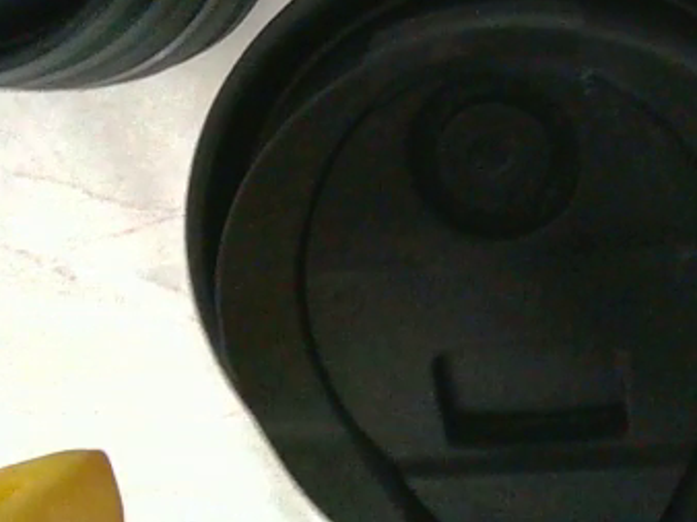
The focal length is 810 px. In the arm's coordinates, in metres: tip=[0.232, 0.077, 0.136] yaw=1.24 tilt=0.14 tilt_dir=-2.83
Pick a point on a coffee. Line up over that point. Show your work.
Coffee: at (541, 329)
Going straight down, the gripper lands at: (461, 492)
Offset right in the picture ~ 0.009 m
Offset up in the picture ~ 0.023 m
Picture right, in the arm's axes = (cos(yaw), sin(yaw)) = (cos(1.24), sin(1.24)) = (0.325, 0.946)
Picture up, in the arm's axes = (-sin(yaw), cos(yaw)) = (-0.946, 0.325)
Move = offset right * picture right + offset up * picture up = 0.009 * (0.325, 0.946) + 0.023 * (-0.946, 0.325) = (-0.019, 0.016) m
New position = tip + move = (0.232, 0.077) + (-0.019, 0.016) = (0.213, 0.093) m
Distance to move = sqrt((-0.019)**2 + 0.016**2) = 0.025 m
Lined up before moving (within 0.02 m)? 0.025 >= 0.02, so no
